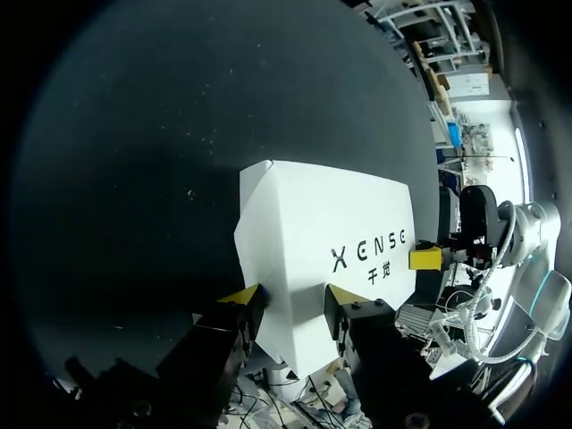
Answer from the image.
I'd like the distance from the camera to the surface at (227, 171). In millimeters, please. 123 millimeters
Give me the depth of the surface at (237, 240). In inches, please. 5.1 inches
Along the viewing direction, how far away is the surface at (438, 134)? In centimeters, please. 216.3 centimeters
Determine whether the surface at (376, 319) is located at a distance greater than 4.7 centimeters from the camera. Yes
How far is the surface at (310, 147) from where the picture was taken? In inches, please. 6.5 inches
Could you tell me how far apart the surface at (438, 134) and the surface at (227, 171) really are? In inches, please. 135.4 inches
